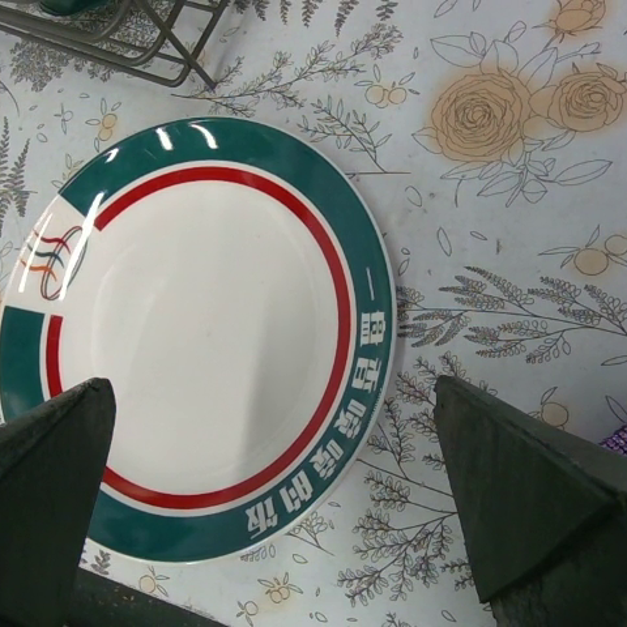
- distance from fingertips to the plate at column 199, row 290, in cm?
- approximately 13.2 centimetres
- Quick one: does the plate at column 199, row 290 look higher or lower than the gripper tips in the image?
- higher
